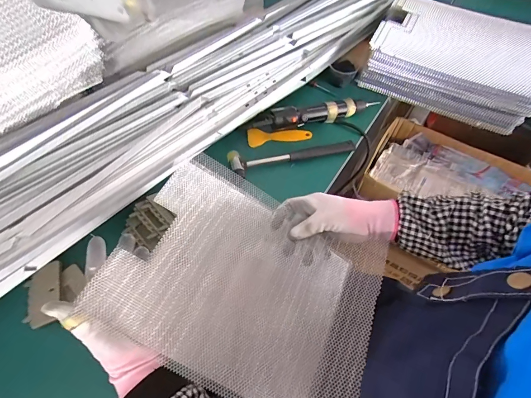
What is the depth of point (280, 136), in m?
0.616
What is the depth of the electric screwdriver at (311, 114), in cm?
62.3
